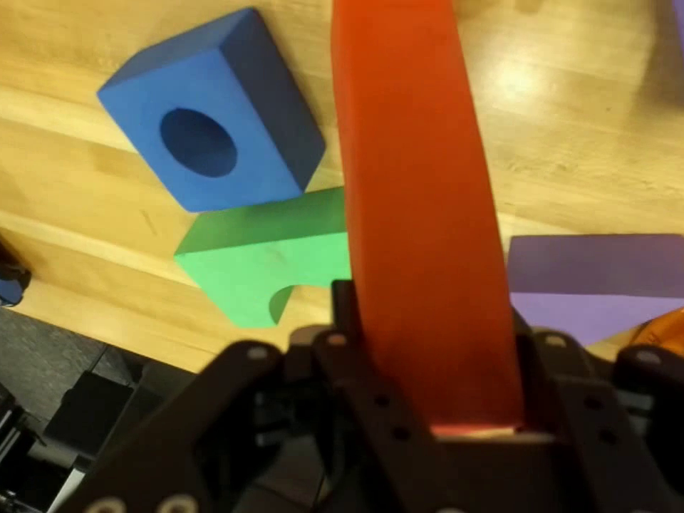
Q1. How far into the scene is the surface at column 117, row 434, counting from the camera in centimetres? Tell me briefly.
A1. From the viewpoint of this photo, the surface at column 117, row 434 is 227.5 centimetres away.

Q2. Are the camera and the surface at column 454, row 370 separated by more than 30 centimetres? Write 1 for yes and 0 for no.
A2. 0

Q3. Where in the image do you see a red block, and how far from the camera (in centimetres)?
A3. column 421, row 199, 14.2 centimetres

